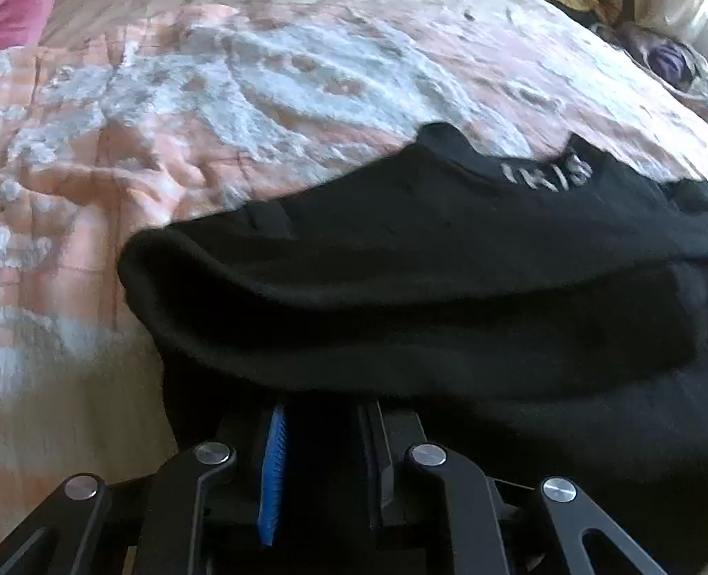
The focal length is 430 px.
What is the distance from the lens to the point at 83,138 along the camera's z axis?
0.221 metres

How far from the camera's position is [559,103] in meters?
0.343

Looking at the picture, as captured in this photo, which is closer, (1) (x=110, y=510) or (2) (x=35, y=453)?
(1) (x=110, y=510)

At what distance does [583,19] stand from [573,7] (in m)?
0.056

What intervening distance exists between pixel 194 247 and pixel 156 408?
5.8 cm

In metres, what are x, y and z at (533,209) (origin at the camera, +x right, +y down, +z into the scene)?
(0.090, -0.038, 0.198)

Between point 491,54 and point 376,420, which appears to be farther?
point 491,54

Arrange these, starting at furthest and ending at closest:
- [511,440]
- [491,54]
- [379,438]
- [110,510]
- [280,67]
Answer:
[491,54] → [280,67] → [511,440] → [379,438] → [110,510]

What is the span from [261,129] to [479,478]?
23.0 centimetres

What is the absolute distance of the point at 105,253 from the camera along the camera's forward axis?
16.0cm

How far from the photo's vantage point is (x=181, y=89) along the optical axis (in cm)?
26.6

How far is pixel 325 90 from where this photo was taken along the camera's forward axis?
0.283 m

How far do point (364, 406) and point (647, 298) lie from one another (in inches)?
5.13

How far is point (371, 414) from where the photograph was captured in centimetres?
9.2

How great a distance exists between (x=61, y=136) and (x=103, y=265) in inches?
5.67

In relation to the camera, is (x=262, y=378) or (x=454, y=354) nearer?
(x=262, y=378)

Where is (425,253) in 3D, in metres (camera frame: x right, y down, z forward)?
(0.025, -0.012, 0.151)

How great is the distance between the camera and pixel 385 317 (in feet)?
0.417

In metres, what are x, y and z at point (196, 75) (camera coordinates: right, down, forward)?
(-0.118, -0.161, 0.281)

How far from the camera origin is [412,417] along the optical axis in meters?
0.091

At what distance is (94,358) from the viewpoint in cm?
13.6

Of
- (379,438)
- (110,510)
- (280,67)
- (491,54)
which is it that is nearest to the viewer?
(110,510)

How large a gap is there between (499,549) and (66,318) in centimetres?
16.3
